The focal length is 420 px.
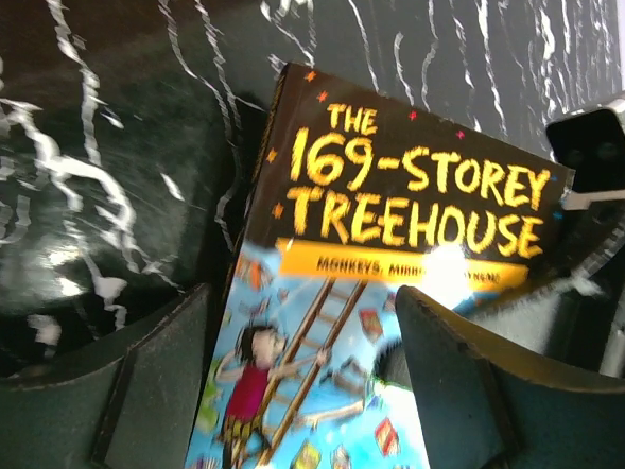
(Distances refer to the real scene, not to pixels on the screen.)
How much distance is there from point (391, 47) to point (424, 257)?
0.433ft

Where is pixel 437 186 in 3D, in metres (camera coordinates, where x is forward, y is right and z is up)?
(0.155, 0.047, 0.018)

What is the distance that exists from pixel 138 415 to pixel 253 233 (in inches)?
2.56

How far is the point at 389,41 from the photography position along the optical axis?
0.226 metres

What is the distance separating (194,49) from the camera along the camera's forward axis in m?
0.152

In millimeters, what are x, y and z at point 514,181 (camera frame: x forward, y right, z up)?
(169, 82, 21)

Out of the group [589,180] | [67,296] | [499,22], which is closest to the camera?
[67,296]

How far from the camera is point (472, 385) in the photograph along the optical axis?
0.084m

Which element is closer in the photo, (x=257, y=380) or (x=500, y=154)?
(x=257, y=380)

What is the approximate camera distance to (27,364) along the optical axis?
0.116 m

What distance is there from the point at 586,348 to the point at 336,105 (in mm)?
134

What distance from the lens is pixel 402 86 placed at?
0.233 metres

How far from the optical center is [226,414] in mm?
136

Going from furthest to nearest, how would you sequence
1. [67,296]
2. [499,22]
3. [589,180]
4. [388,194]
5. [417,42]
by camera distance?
1. [499,22]
2. [417,42]
3. [589,180]
4. [388,194]
5. [67,296]

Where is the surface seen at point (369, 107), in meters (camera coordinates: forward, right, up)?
(0.143, 0.020, 0.044)

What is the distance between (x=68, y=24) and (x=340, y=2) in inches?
4.95

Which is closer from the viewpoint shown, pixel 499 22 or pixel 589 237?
pixel 589 237

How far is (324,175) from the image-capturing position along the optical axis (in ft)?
0.456

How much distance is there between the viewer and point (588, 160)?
0.204 meters

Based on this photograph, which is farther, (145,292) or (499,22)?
(499,22)

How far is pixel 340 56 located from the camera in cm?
20.1

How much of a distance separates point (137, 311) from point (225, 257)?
3.7 cm
